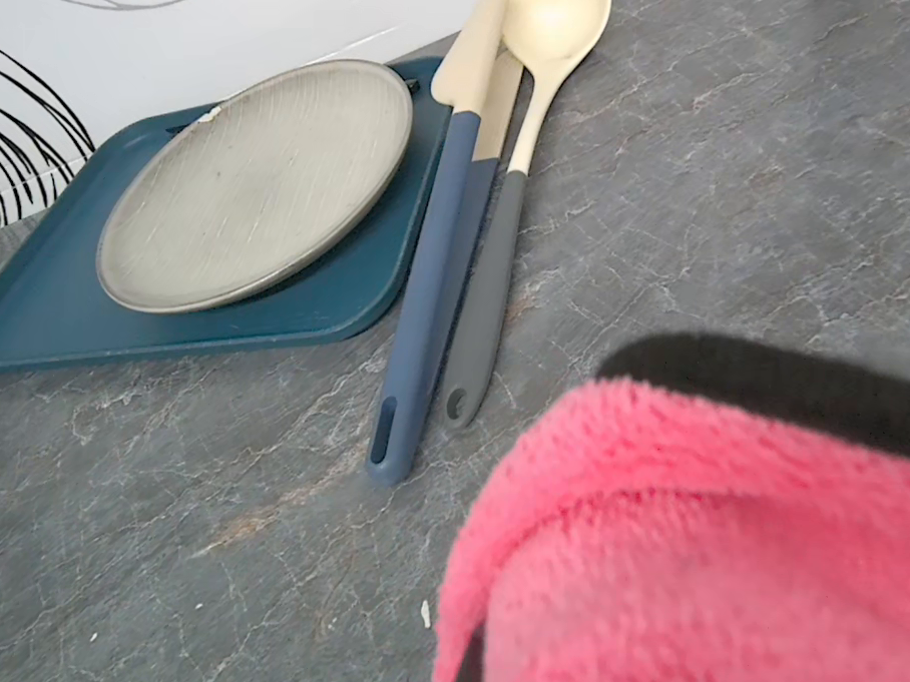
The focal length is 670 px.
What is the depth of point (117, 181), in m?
0.496
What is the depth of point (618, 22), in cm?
44.3
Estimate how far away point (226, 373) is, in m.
0.340
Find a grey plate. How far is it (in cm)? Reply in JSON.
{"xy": [264, 182], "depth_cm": 42.0}
